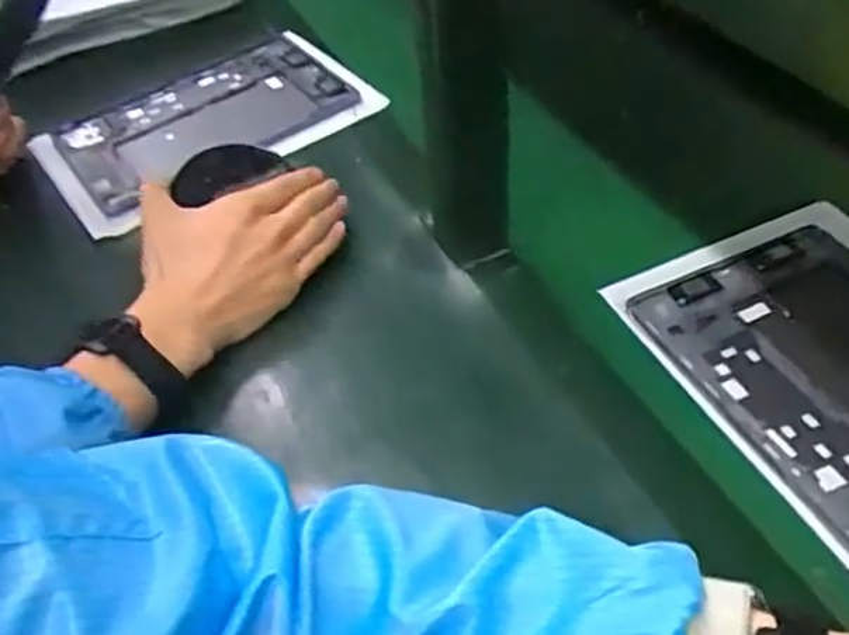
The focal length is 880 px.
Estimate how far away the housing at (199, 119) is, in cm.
83.2
